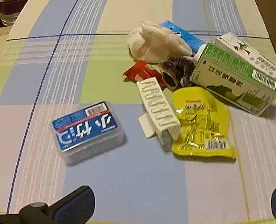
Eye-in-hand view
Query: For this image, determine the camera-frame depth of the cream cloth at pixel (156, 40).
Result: 40.2 cm.
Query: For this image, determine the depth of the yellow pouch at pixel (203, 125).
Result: 33.9 cm.
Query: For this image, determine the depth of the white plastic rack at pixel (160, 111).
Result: 32.7 cm.
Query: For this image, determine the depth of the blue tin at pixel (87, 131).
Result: 32.6 cm.
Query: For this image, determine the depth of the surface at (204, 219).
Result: 28.1 cm.
